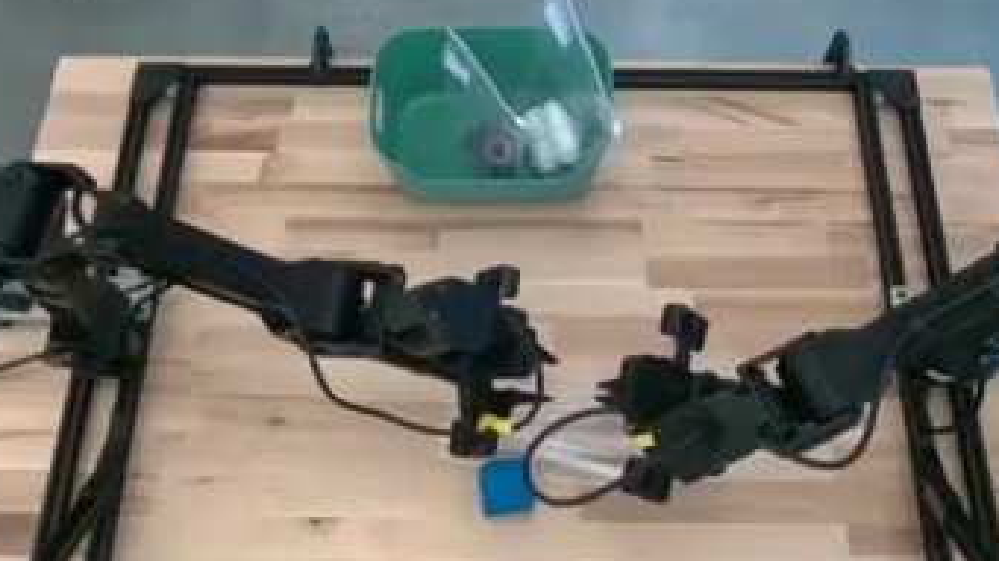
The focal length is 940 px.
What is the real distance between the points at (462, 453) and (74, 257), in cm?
36.8
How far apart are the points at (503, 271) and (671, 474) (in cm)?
24.3
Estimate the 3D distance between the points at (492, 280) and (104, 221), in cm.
35.7
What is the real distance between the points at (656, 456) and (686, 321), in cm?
12.7
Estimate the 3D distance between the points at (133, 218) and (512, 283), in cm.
34.9
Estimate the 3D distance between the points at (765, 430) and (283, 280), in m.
0.408
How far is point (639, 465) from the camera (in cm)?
83.9
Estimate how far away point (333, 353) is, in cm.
79.4
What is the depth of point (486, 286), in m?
0.906
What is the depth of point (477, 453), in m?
0.837
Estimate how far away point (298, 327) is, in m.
0.760
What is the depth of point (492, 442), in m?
0.842
